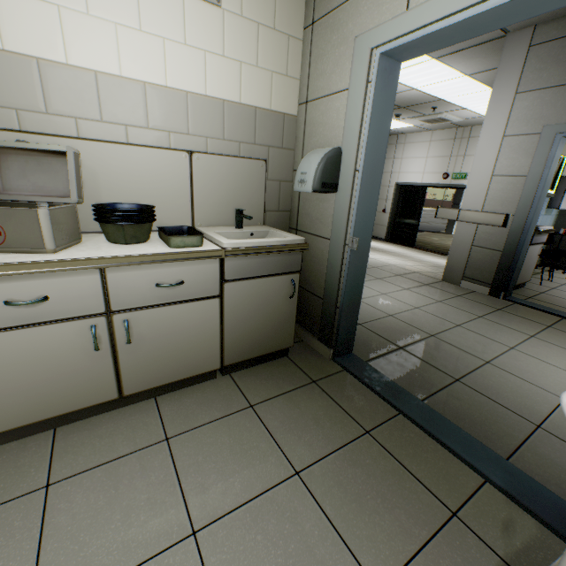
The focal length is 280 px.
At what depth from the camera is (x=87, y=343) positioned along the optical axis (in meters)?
1.45

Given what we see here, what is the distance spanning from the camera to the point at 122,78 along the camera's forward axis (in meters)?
1.64

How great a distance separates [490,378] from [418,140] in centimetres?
994

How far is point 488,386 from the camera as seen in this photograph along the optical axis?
2115 millimetres

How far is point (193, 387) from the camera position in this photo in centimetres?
190

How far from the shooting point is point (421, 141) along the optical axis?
969cm

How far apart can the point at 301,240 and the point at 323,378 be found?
1.01 metres

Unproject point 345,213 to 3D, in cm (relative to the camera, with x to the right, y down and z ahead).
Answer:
(43, -48, 196)

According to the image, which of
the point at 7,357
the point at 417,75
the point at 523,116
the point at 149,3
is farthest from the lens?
the point at 417,75

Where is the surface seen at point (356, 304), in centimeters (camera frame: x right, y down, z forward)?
(58, 17, 222)

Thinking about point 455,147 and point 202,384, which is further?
point 455,147

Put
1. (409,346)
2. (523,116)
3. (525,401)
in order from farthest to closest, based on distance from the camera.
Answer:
1. (523,116)
2. (409,346)
3. (525,401)

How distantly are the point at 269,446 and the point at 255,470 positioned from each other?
15 cm

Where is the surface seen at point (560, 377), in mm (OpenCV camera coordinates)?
(2248, 764, 2295)

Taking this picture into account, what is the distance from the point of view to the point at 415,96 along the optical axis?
241 inches

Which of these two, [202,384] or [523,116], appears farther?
[523,116]

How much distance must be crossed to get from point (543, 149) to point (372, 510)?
437 centimetres

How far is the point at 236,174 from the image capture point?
7.09 ft

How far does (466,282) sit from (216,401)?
4.19 metres

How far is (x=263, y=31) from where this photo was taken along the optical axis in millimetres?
1966

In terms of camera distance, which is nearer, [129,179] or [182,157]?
[129,179]

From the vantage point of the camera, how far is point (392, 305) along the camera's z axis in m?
3.50

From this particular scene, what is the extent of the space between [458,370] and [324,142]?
6.81 ft
